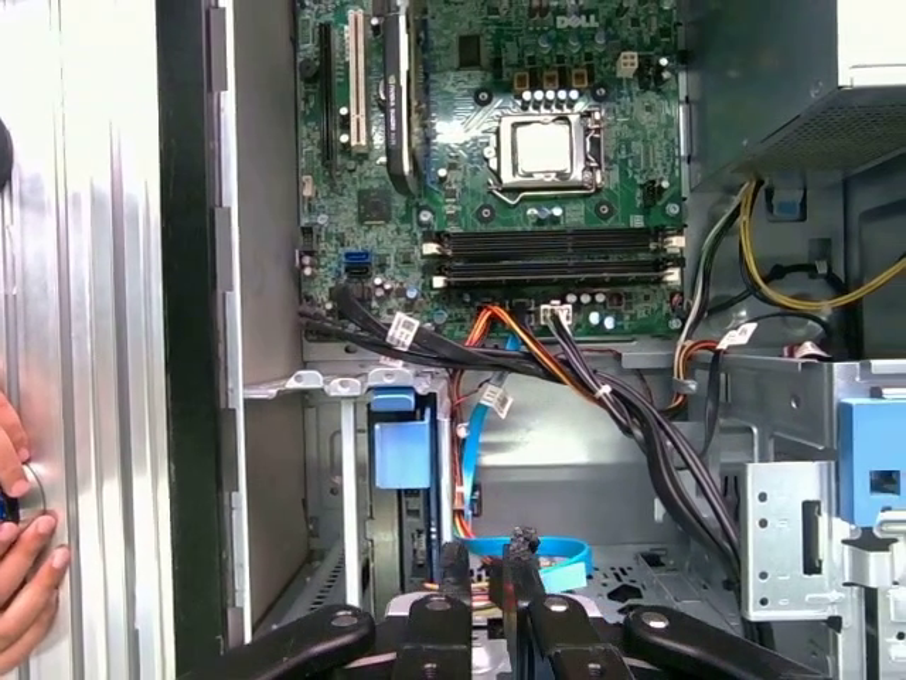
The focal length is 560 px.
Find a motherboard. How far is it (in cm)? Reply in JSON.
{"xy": [489, 142], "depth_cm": 35.8}
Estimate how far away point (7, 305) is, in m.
0.390
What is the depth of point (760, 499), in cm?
21.1
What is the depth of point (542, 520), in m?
0.377
